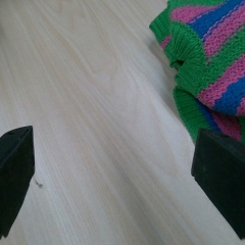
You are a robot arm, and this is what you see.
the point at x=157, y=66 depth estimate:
9.0in
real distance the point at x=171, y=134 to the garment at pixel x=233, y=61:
2.8in
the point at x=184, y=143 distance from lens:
7.6in
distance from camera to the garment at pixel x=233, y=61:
6.8in
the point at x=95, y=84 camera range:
8.9in
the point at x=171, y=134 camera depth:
7.8in
